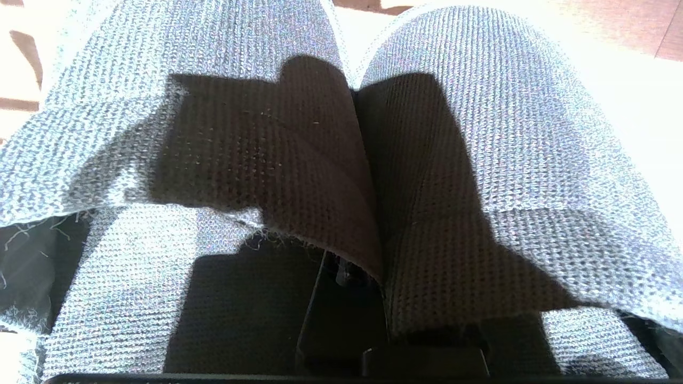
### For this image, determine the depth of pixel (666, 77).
Depth: 38.7 cm.

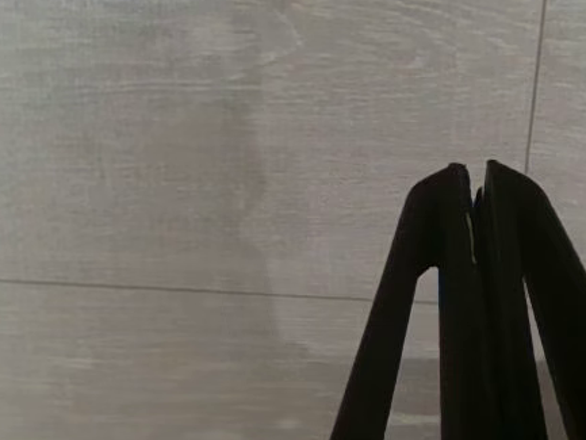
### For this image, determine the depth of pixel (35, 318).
Depth: 50.9 cm.

